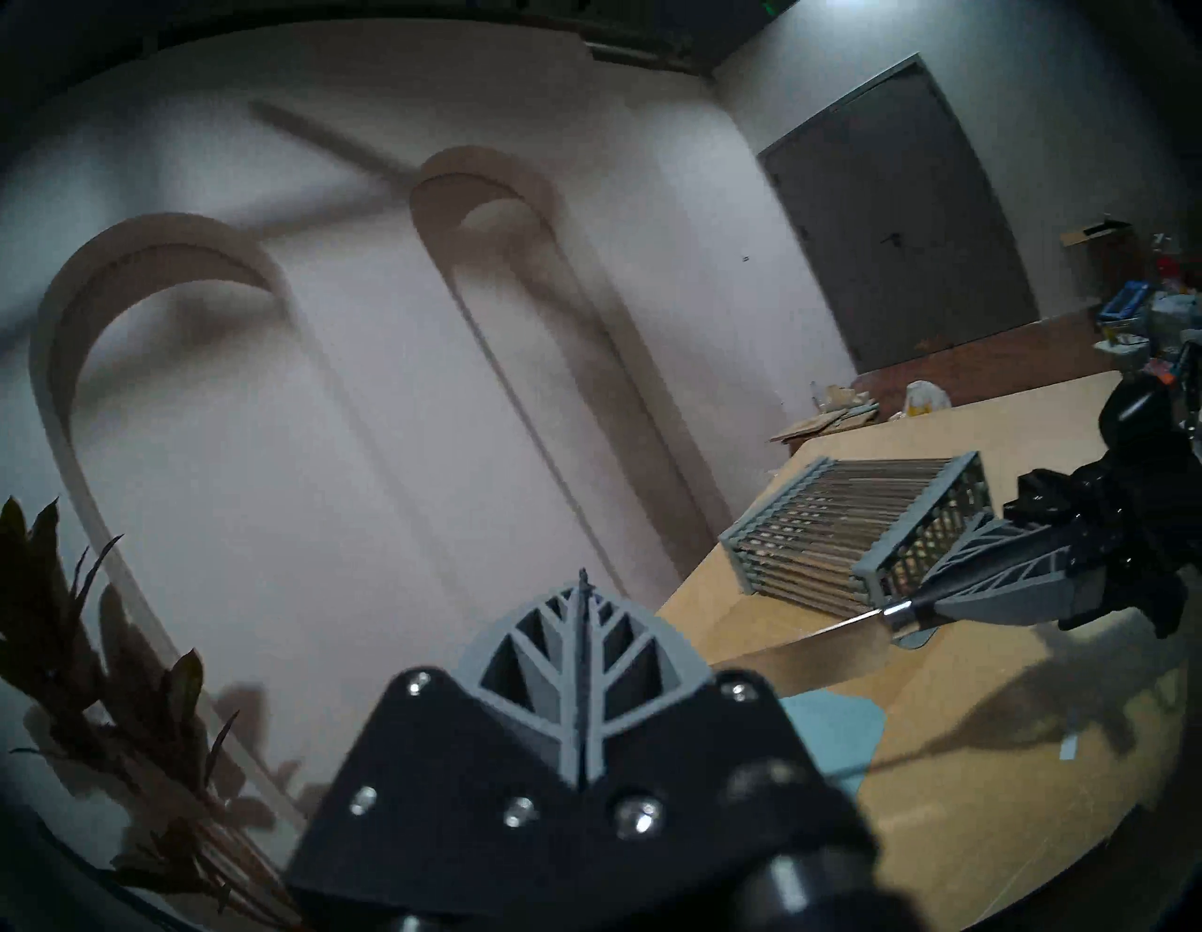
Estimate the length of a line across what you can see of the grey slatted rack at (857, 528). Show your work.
True size ≈ 30.7 cm
Edge pixels: (735, 575), (986, 482)
Apparent size = √((986 - 735)² + (575 - 482)²) = 268 px
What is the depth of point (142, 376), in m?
1.149
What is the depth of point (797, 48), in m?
3.007
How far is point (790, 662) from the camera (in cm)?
24.8
